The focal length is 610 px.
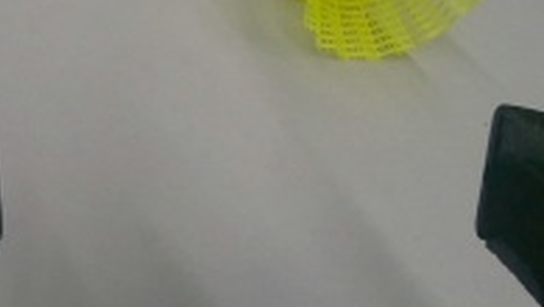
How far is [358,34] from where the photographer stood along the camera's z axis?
0.20m

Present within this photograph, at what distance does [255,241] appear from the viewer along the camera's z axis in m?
0.15

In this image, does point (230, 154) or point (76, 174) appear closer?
point (76, 174)

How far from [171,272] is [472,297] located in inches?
3.13

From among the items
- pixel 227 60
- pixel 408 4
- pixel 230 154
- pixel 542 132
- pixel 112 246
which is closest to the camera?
pixel 542 132

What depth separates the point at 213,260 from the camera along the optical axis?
0.469ft

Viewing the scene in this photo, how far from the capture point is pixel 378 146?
185mm

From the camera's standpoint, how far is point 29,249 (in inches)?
4.99

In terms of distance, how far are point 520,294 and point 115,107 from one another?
0.385 feet

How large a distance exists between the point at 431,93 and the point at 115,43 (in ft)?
0.35

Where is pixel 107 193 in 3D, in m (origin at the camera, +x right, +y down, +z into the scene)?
(-0.039, 0.010, 0.141)

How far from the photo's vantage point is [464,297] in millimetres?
166

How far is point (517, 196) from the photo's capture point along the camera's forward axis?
0.09 metres

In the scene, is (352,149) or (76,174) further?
(352,149)

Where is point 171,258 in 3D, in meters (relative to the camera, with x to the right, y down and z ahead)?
(-0.023, 0.024, 0.139)

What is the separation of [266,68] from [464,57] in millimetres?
83

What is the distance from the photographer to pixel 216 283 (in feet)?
0.46

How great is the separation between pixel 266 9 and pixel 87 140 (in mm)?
85

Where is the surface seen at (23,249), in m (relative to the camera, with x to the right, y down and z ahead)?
(-0.053, 0.021, 0.126)

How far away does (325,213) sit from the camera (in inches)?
6.45

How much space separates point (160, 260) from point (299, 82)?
0.252 feet

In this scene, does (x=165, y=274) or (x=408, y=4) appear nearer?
(x=165, y=274)

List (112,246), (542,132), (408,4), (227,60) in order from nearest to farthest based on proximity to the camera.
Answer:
(542,132) → (112,246) → (227,60) → (408,4)
